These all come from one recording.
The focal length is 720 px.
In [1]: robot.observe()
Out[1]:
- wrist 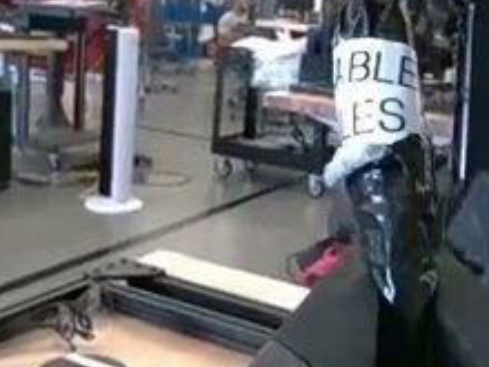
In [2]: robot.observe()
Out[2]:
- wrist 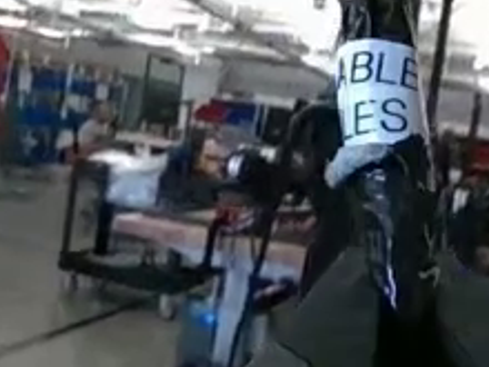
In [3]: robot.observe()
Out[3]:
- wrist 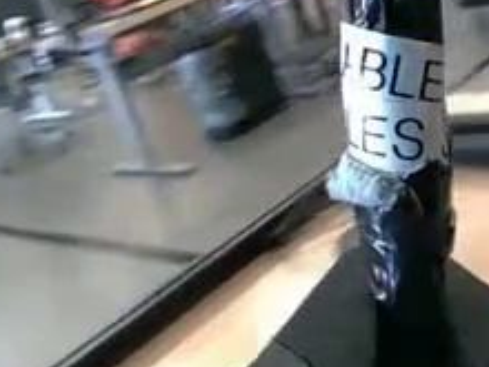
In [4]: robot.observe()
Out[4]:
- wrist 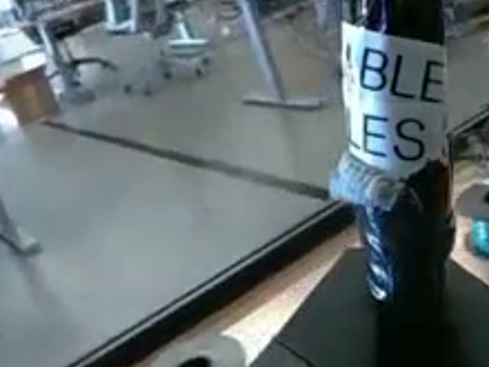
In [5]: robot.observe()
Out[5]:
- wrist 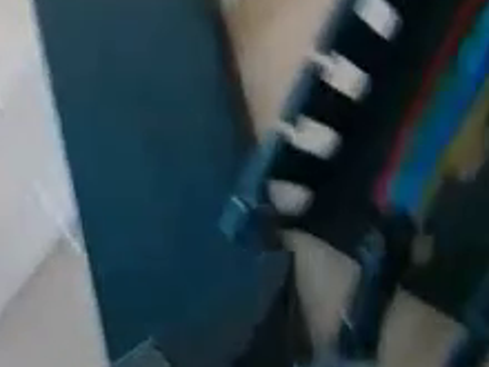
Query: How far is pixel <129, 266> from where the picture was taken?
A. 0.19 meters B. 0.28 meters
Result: A.
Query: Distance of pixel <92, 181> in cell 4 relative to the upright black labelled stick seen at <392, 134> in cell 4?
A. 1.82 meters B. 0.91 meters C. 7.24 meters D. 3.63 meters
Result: D.
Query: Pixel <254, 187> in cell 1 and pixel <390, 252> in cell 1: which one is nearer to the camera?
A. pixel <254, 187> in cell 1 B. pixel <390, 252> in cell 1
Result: B.
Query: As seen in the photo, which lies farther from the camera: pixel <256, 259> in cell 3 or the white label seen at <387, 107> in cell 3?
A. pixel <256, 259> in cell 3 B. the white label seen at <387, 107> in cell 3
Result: A.
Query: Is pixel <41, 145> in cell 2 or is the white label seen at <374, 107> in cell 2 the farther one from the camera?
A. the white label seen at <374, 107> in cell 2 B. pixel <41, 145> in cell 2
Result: B.
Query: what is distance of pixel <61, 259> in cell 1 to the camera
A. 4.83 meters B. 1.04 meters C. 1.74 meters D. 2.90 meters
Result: D.
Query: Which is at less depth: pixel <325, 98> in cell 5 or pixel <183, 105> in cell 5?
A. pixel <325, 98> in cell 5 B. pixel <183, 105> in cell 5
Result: A.
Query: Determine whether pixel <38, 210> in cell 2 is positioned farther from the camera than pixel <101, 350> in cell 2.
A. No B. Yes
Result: B.
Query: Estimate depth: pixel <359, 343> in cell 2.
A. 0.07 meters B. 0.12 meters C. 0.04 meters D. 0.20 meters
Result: A.
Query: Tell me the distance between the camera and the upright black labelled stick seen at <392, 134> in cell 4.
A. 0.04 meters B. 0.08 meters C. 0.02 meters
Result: B.
